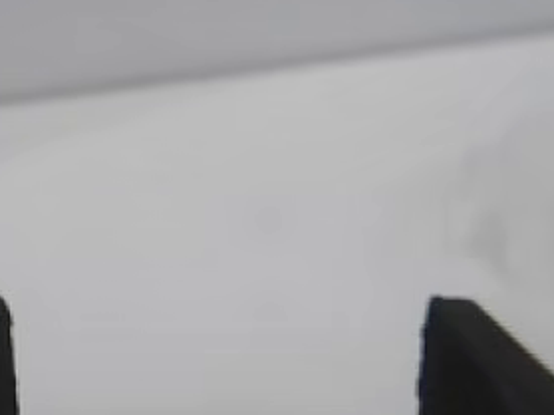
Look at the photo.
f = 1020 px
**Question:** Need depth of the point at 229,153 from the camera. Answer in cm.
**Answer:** 60.7cm

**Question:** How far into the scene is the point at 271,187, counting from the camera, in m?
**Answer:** 0.584m

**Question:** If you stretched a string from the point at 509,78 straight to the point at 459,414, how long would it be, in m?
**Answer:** 0.550m

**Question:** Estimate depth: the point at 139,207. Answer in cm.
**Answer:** 58.2cm

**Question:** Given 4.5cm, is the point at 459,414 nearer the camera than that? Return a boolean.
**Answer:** false

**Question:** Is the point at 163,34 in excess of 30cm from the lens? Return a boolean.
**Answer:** true

